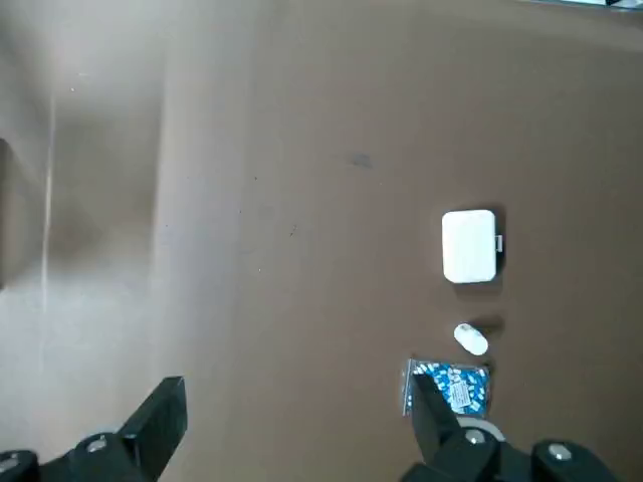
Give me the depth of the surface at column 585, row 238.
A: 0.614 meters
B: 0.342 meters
A: 0.614 meters
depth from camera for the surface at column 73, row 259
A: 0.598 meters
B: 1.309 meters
A: 0.598 meters
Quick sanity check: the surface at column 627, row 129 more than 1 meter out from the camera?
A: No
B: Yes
A: No
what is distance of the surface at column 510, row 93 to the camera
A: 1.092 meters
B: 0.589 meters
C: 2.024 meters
B: 0.589 meters
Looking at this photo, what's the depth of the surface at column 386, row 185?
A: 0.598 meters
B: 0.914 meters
A: 0.598 meters
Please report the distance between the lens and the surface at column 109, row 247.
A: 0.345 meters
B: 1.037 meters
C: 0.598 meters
C: 0.598 meters
